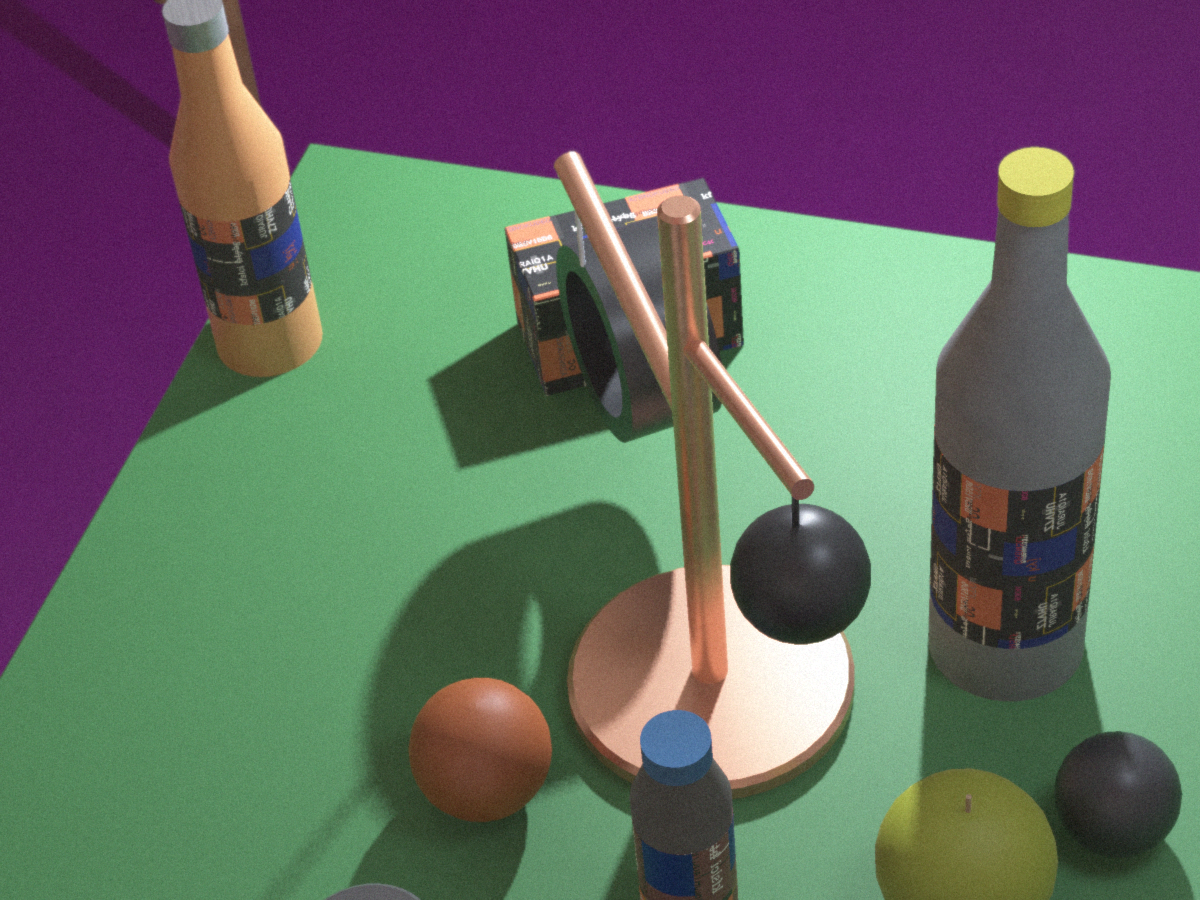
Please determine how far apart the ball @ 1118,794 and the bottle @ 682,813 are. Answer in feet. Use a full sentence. The Euclidean distance from the ball @ 1118,794 to the bottle @ 682,813 measures 0.7 feet.
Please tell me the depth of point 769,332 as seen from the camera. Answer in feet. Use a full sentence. In camera coordinates, point 769,332 has a depth of 4.7 feet.
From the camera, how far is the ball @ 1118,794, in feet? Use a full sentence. The ball @ 1118,794 appears at a camera distance of 3.7 feet.
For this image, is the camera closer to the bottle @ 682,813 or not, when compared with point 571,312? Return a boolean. true
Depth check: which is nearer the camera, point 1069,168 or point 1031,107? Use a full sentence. Of point 1069,168 and point 1031,107, the shallower in depth is point 1069,168.
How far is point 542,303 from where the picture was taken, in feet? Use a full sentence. The image puts point 542,303 at a depth of 4.4 feet.
